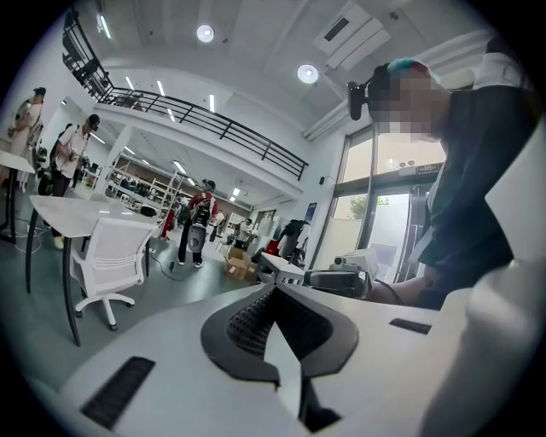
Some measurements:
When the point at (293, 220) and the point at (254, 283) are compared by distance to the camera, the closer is the point at (254, 283).
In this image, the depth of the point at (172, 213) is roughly 3.5 m.
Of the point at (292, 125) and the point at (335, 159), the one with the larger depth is the point at (292, 125).
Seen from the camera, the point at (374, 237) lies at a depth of 1.8 m.
